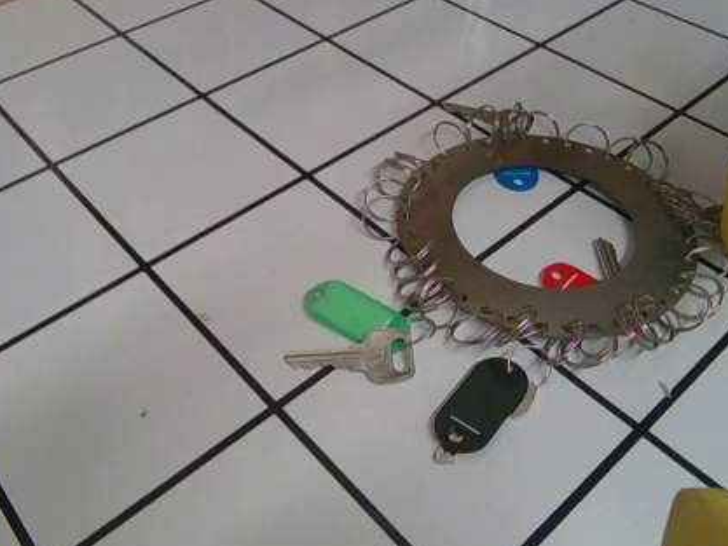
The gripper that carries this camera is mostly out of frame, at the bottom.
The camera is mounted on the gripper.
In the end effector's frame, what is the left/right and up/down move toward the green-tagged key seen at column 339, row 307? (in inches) 0.3 inches right and 3.0 inches down
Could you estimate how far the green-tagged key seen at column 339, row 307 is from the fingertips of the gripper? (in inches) 8.2 inches
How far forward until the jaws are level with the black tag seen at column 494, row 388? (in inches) 6.1 inches
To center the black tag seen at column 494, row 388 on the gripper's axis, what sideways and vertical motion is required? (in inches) 2.7 inches right and 3.6 inches down
